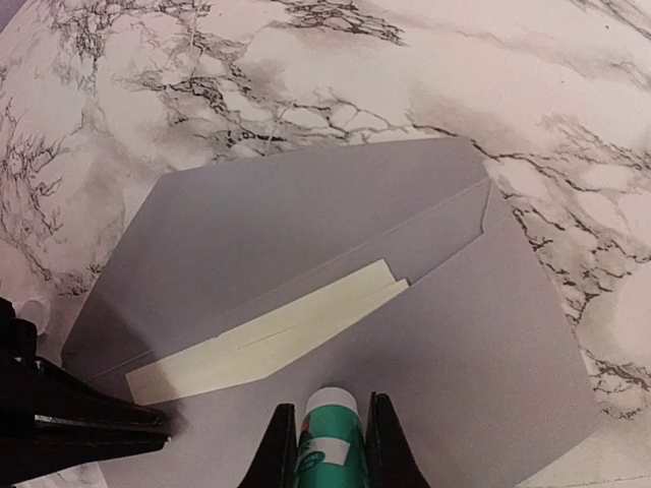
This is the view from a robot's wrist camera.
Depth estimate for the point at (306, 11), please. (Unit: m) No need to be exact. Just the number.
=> 0.16
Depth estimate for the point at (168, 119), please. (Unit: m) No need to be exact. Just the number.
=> 0.16
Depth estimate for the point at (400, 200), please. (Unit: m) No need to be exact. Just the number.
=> 0.13
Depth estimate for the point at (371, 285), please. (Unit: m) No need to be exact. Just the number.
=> 0.12
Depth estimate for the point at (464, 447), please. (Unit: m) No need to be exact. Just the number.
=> 0.10
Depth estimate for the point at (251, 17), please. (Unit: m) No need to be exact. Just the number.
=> 0.17
